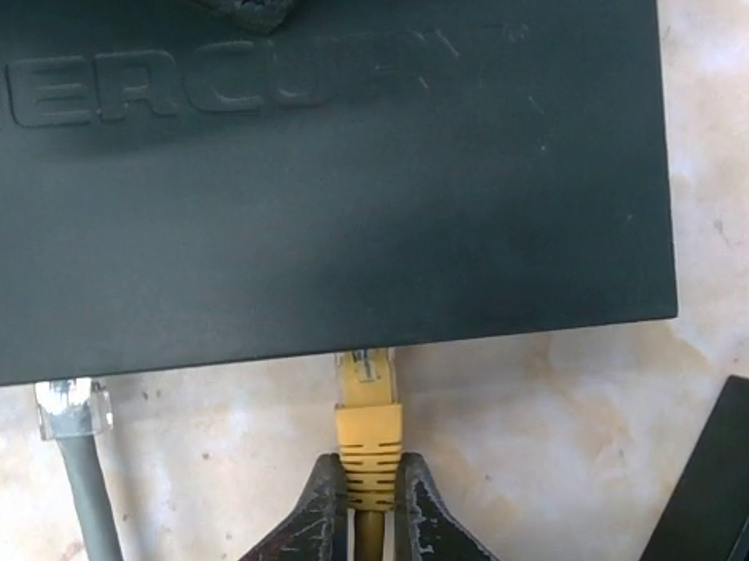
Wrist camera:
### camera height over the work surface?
15.0 cm

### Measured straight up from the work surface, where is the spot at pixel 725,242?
0.0 cm

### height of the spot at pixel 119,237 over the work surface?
2.5 cm

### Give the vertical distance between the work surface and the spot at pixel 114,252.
2.5 cm

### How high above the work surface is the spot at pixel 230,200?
2.5 cm

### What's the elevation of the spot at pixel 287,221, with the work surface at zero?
2.5 cm

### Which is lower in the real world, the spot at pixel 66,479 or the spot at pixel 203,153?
the spot at pixel 66,479

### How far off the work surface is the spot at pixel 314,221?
2.5 cm

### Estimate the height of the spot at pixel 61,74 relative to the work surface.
2.5 cm

